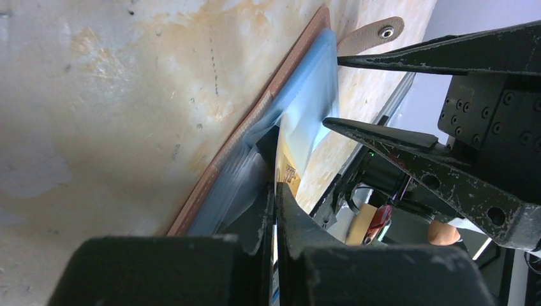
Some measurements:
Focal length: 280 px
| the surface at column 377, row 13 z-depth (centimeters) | 22.5 |
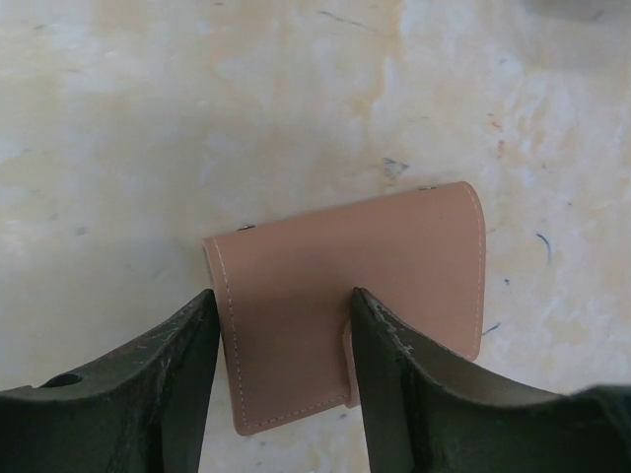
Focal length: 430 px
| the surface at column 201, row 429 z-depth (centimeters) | 11.1 |
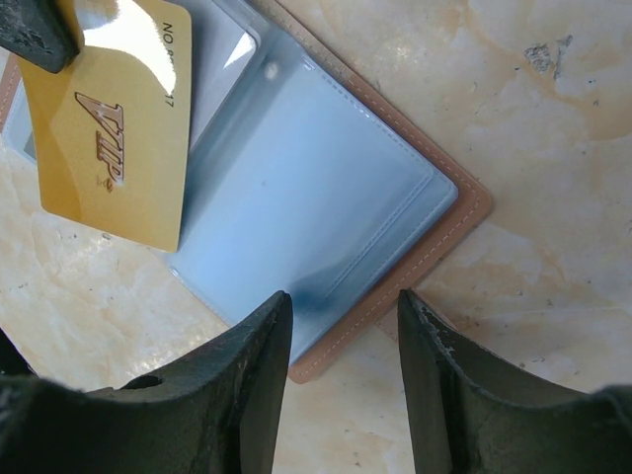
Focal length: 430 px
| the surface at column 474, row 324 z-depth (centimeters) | 14.5 |
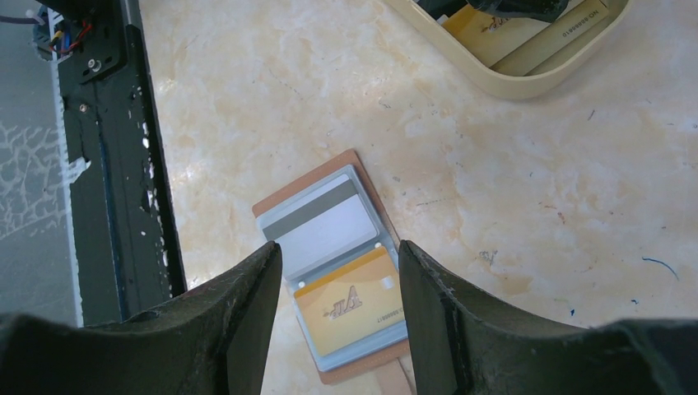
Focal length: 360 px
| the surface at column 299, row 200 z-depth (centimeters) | 28.6 |
